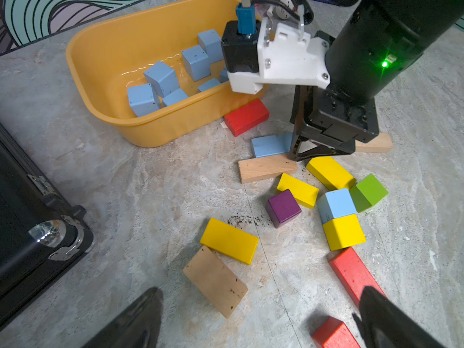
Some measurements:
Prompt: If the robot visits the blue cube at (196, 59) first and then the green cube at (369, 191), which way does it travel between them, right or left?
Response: right

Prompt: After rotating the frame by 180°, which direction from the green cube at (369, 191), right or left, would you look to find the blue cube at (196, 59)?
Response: right

